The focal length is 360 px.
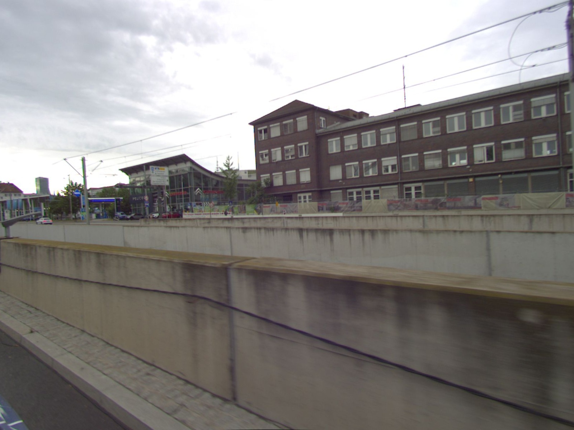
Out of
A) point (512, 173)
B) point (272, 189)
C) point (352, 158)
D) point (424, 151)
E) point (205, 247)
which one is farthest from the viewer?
point (272, 189)

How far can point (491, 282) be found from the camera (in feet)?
32.4

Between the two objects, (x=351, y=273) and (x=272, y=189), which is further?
(x=272, y=189)

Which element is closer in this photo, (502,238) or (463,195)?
(502,238)

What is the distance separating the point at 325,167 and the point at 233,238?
38.3 metres

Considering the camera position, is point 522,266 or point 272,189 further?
point 272,189

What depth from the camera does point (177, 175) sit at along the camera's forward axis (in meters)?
72.4

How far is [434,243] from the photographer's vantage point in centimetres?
1074

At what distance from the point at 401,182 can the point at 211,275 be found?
3441 centimetres

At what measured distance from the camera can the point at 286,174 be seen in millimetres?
55997

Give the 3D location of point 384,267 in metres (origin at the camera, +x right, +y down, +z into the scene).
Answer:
(3.13, 1.66, 11.74)

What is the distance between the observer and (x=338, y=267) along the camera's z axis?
1279 cm

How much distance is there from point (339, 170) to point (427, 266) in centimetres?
4146

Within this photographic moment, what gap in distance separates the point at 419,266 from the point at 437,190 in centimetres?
3545

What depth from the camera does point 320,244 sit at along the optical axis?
13221 mm

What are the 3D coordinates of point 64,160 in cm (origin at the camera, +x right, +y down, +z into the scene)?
(-2231, -531, 3474)

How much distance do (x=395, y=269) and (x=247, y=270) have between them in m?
6.67

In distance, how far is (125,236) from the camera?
22.5m

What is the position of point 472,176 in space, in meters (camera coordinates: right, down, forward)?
(20.60, -4.22, 40.82)

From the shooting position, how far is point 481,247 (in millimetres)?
9980

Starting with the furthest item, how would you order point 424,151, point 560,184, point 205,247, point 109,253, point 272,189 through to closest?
1. point 272,189
2. point 424,151
3. point 560,184
4. point 109,253
5. point 205,247

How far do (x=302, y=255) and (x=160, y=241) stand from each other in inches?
390

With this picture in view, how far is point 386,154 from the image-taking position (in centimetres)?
4691
